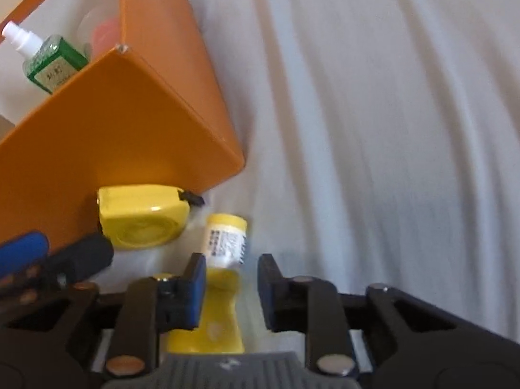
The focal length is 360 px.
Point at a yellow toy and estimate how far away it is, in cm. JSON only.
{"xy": [137, 216], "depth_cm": 18.9}
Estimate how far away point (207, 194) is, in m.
0.220
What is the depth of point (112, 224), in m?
0.190
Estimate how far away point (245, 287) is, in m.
0.182
